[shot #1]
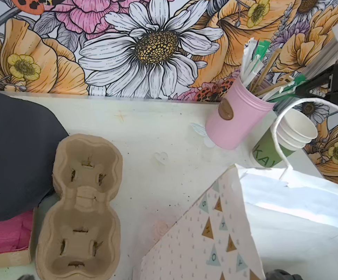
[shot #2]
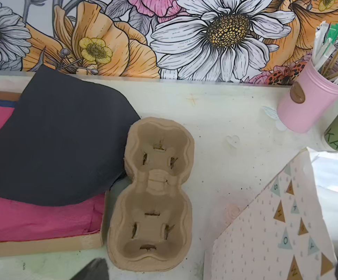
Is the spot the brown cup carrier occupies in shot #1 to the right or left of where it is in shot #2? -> left
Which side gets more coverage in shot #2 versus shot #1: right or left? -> left
